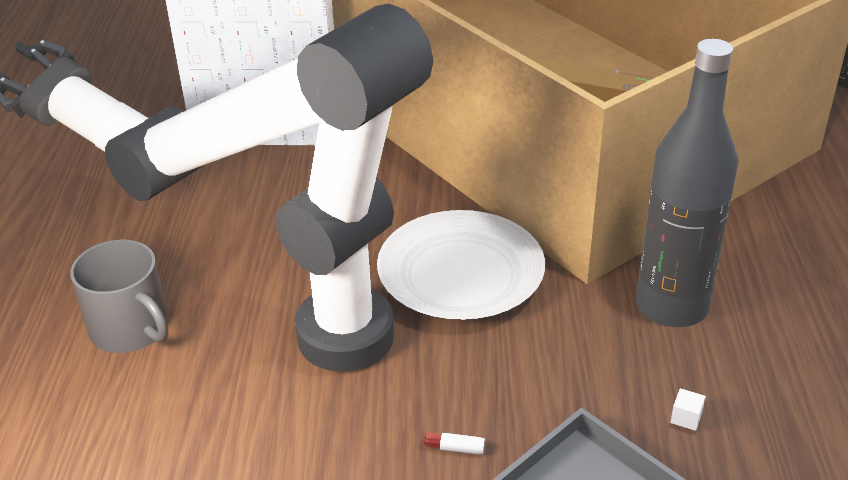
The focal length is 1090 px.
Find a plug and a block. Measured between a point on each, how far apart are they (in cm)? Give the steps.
Plug: pixel (455, 442), depth ≈ 98.4 cm
Block: pixel (687, 409), depth ≈ 99.3 cm
Gap in the image plane ≈ 21.4 cm
Depth gap = 99.3 - 98.4 = 0.9 cm
Straight-line distance = √(gap in the image plane² + depth gap²) = √(21.4² + 0.9²) = 21.4 cm
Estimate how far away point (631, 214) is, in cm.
114.9
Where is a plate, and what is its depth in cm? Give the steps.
Location: (461, 264)
Edges: (377, 264), (544, 264)
Apparent span = 544 - 377 = 167 px
Real span ≈ 17.8 cm
Distance = focal length · real span / apparent span = 1090 · 17.8 / 167 = 116.2 cm
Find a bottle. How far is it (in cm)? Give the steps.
Location: (689, 199)
Edges: (653, 175), (732, 190)
Apparent span = √((732 - 653)² + (190 - 175)²) = 80 px
Real span ≈ 7.3 cm
Distance = focal length · real span / apparent span = 1090 · 7.3 / 80 = 99.5 cm
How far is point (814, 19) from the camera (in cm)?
118.2
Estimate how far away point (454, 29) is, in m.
1.170
